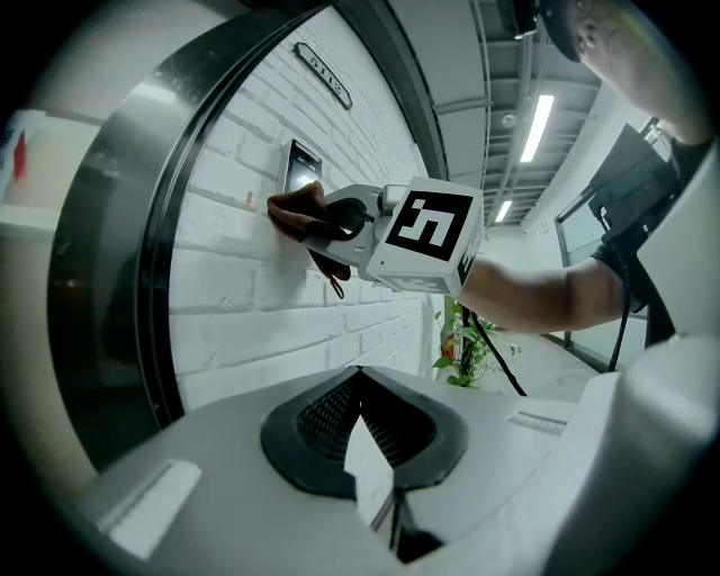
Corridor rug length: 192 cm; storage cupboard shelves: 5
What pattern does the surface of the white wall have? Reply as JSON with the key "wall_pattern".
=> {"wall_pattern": "brick"}
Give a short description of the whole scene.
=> A person in dark clothing reaches out along a white wall, with a gripper tool bearing a marked cube at the end of their arm. The tool presses a brown cloth near a small wall-mounted device. Behind them is an indoor space with strip lights on the ceiling and a leafy green plant.
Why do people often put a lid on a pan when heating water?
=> A lid traps heat and steam, so the water boils sooner.
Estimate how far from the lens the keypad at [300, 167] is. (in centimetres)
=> about 23 centimeters
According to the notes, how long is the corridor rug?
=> 192 cm
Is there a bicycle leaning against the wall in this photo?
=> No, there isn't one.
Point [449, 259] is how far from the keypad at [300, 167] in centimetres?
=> about 26 centimeters
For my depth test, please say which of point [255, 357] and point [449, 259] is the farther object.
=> point [255, 357]
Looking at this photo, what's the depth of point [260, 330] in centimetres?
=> about 20 centimeters
